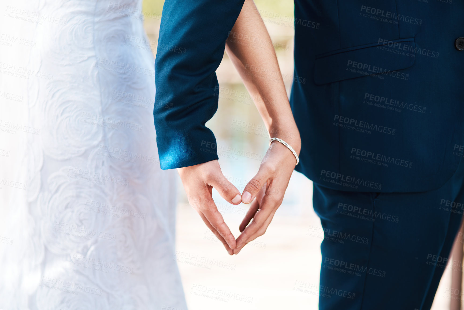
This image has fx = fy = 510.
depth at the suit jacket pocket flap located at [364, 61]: 69.2 centimeters
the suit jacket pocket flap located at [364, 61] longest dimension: 14.0 centimeters
